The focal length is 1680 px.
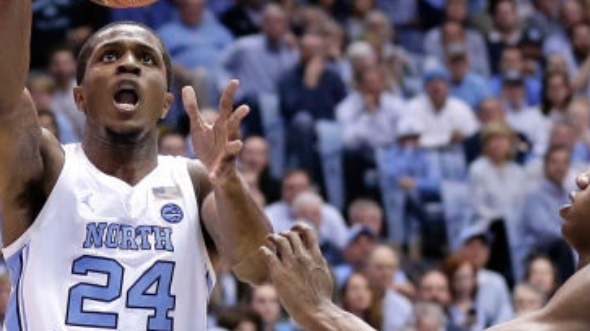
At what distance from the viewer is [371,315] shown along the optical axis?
1014cm

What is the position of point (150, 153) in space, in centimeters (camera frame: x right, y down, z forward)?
(-45, -4, 531)

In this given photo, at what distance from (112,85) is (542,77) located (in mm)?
9436

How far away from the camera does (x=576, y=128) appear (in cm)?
1287

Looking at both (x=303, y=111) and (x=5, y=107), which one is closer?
(x=5, y=107)

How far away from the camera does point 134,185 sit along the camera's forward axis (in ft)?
17.2

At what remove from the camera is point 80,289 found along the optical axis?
501 cm

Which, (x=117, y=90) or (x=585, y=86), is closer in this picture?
(x=117, y=90)

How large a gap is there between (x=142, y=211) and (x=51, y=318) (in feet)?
1.41

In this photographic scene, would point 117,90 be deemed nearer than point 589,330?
No

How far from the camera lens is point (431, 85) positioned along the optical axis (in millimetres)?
12747

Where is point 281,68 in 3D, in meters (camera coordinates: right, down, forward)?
(-0.10, -0.75, 13.04)

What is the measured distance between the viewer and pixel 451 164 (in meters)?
12.6

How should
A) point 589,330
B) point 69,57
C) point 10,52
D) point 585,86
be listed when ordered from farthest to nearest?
point 585,86 → point 69,57 → point 10,52 → point 589,330

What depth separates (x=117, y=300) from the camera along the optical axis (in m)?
5.01

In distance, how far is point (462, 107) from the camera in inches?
510

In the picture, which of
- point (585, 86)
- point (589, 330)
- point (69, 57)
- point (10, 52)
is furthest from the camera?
point (585, 86)

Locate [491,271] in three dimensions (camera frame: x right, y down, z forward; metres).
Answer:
(1.35, 0.73, 11.54)

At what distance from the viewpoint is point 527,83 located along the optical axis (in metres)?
13.9

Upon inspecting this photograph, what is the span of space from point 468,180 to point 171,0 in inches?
120

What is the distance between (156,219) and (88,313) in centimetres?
37

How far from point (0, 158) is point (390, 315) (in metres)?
5.81

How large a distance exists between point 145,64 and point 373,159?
24.1 ft
